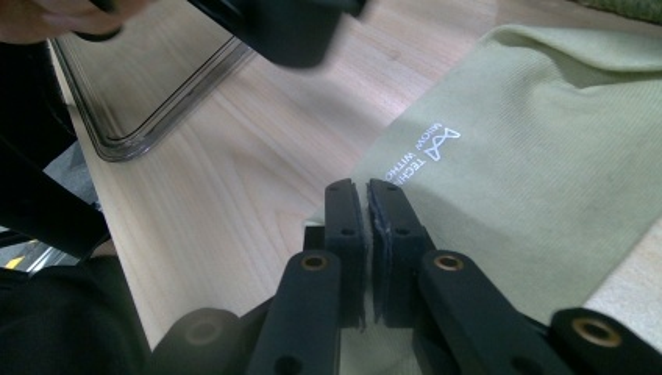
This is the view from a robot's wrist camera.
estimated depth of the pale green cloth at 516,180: 0.10 m
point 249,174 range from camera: 0.15 m
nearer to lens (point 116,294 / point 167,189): point 167,189
